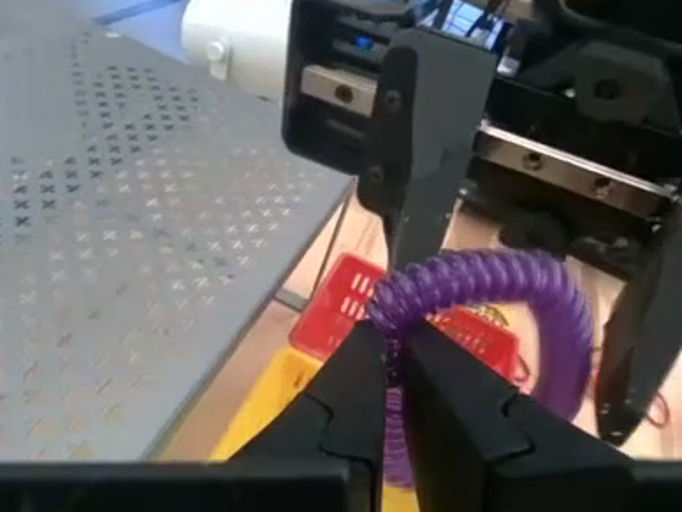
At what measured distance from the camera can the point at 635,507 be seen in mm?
36

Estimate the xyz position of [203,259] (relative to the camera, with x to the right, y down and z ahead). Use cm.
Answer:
(-6.2, 0.2, 25.8)

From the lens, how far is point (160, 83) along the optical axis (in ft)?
1.196

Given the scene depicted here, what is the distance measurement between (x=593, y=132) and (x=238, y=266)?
0.163 m

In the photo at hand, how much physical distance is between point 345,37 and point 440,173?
0.067 metres

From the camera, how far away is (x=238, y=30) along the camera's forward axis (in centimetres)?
52.9

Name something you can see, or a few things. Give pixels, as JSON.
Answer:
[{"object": "ring", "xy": [392, 333]}]

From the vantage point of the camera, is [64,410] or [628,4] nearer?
[628,4]

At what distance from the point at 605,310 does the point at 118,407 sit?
541 mm

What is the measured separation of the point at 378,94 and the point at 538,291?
0.260ft

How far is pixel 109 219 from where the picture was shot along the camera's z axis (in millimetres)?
260

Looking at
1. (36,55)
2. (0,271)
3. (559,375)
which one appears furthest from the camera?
(36,55)

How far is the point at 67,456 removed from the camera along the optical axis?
0.580 ft

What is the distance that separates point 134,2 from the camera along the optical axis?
287.4 cm

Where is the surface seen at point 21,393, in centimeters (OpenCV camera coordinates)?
(-10.5, 4.5, 18.7)

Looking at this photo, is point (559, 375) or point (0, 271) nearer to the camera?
point (559, 375)

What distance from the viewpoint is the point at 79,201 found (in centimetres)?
26.2

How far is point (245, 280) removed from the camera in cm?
25.7
